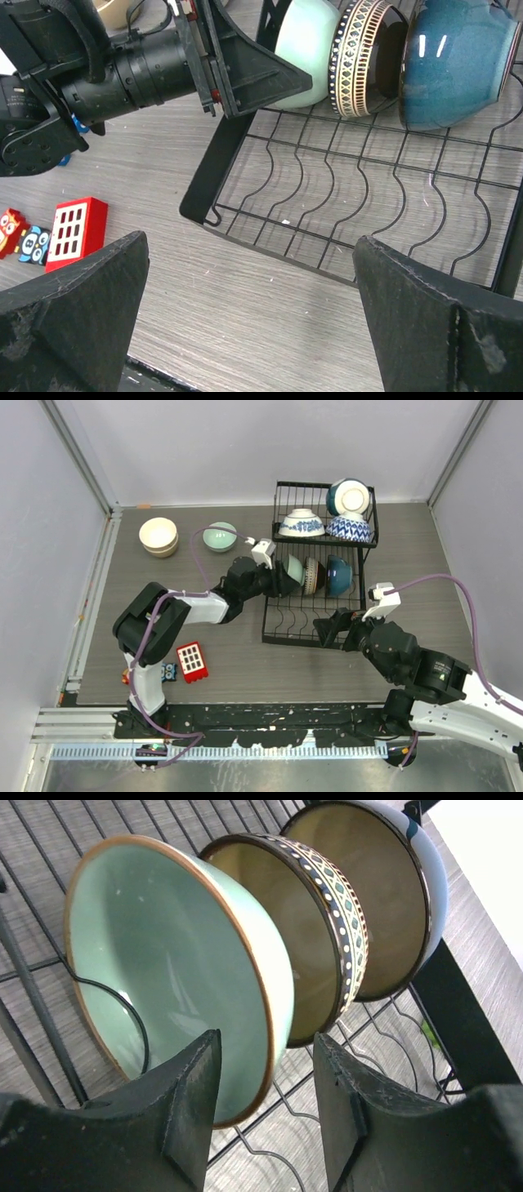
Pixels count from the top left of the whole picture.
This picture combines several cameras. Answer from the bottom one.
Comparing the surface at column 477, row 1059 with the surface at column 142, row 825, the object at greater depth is the surface at column 477, row 1059.
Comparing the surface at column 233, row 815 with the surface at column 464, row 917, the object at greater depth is the surface at column 464, row 917.
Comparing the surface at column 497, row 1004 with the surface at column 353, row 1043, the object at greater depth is the surface at column 497, row 1004.
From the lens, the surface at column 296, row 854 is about 0.145 metres away.
